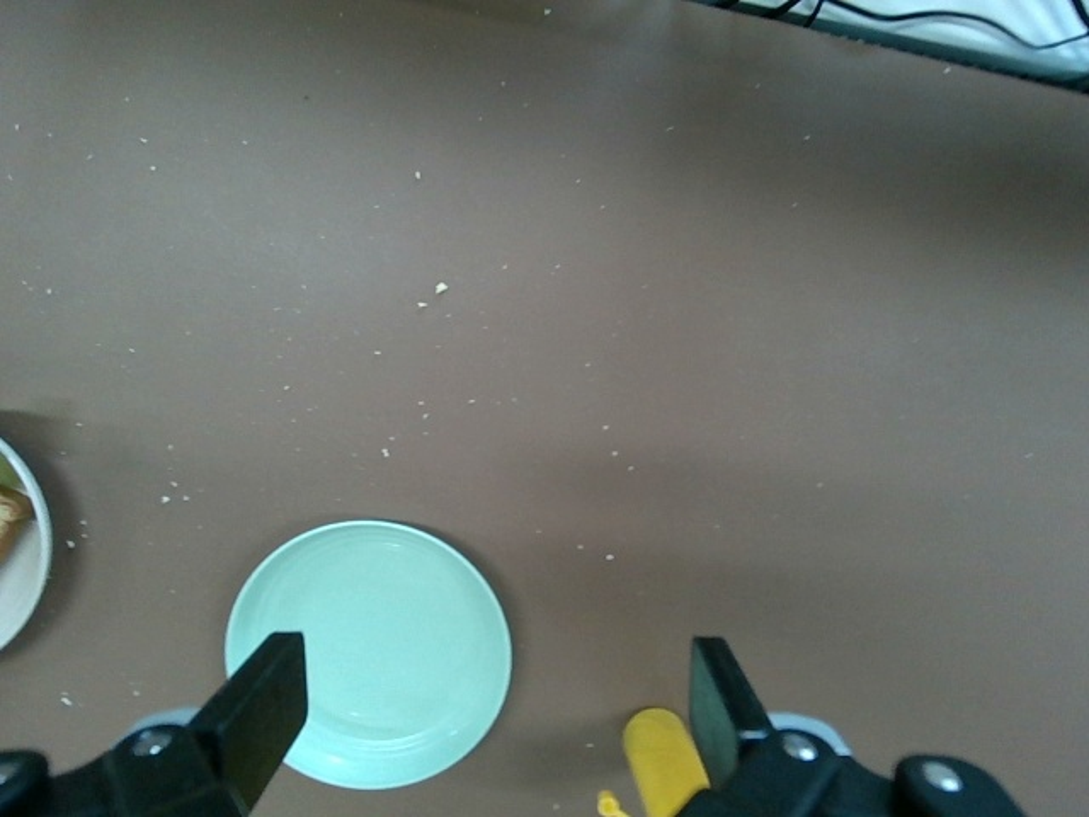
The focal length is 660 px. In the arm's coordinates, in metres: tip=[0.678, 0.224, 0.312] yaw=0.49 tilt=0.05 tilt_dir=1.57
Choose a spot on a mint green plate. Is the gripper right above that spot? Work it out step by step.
Mint green plate: pixel (370, 651)
Where the gripper would land: (519, 463)
Offset right in the image ≈ -0.112 m
Offset up in the image ≈ -0.136 m
Image right, in the arm's axes = (cos(yaw), sin(yaw)) = (cos(0.49), sin(0.49)) = (0.882, 0.471)
Image up, in the arm's axes = (-sin(yaw), cos(yaw)) = (-0.471, 0.882)
Move = offset right * image right + offset up * image up = -0.112 * (0.882, 0.471) + (-0.136) * (-0.471, 0.882) = (-0.035, -0.173) m
Target = tip + move = (0.678, 0.224) + (-0.035, -0.173) = (0.643, 0.051) m
Length of the move = sqrt((-0.035)^2 + (-0.173)^2) = 0.177 m
Lined up (within 0.02 m)? 0.177 >= 0.02, so no
